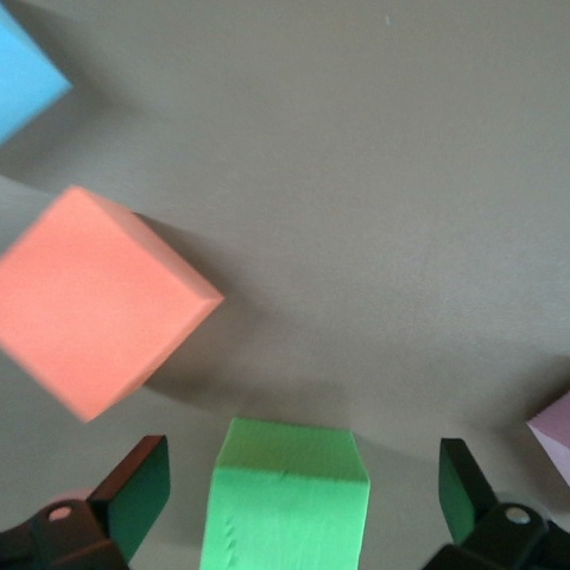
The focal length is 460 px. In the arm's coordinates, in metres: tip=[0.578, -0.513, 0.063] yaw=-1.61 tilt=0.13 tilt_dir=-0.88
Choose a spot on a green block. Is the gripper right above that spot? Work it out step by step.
Green block: at (287, 499)
Going straight down, the gripper lands at: (300, 414)
Offset right in the image ≈ -0.005 m
Offset up in the image ≈ -0.016 m
Image right, in the arm's axes = (cos(yaw), sin(yaw)) = (cos(-1.61), sin(-1.61)) = (-0.039, -0.999)
Image up, in the arm's axes = (-sin(yaw), cos(yaw)) = (0.999, -0.039)
Move = offset right · image right + offset up · image up = -0.005 · (-0.039, -0.999) + (-0.016) · (0.999, -0.039) = (-0.016, 0.006) m
Goal = tip + move = (0.578, -0.513) + (-0.016, 0.006) = (0.562, -0.507) m
Distance to move = √((-0.016)² + 0.006²) = 0.017 m
Lined up (within 0.02 m)? 0.017 < 0.02, so yes
